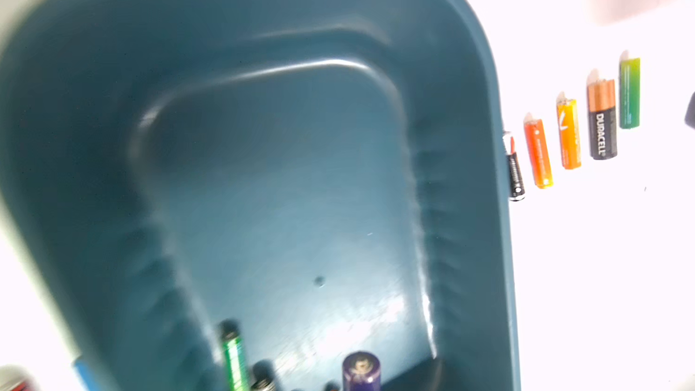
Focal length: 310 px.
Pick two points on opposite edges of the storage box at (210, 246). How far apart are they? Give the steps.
True size ≈ 16.8 cm
Edge pixels: (33, 257), (510, 228)
Size in the image = √((510 - 33)² + (257 - 228)²) = 478 px
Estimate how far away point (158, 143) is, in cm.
14.6
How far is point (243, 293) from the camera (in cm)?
17.4
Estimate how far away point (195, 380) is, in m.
0.157
